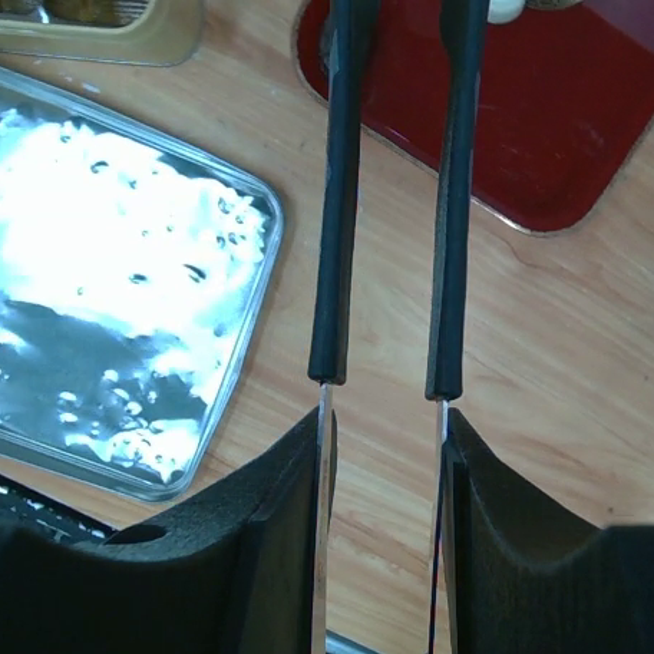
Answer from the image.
### How far does the TCP still need to travel forward to reach the level of the glossy red tray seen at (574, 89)? (in mm) Tell me briefly.
Roughly 215 mm ahead of the tips.

### Q: lateral offset of the glossy red tray from the end effector's fingertips. (in mm) Tell me briefly.
Just about 87 mm right.

